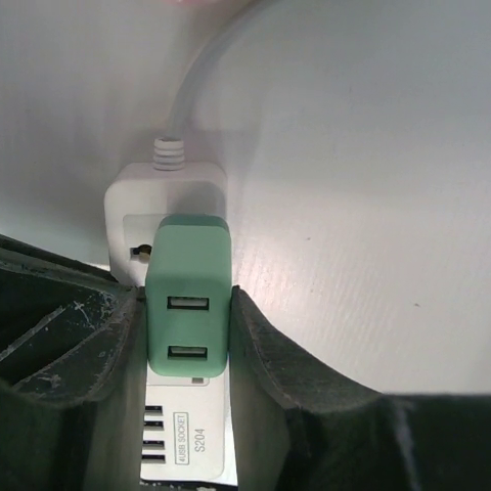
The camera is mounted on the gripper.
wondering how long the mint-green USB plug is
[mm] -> Maybe 54 mm.
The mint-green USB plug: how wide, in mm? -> Approximately 24 mm.
